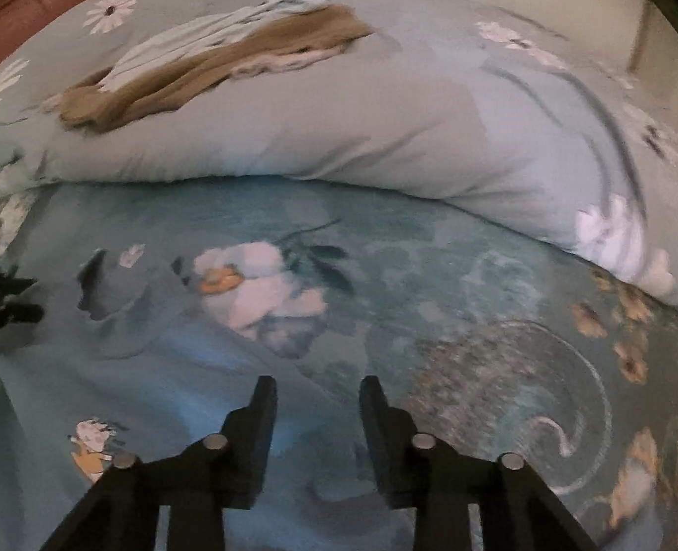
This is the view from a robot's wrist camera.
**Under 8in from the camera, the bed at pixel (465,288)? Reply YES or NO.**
YES.

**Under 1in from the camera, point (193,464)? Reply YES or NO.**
NO.

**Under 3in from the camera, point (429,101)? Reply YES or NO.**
NO.

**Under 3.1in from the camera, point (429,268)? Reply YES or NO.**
NO.

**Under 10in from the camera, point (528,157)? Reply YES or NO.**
YES.

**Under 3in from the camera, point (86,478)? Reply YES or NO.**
NO.

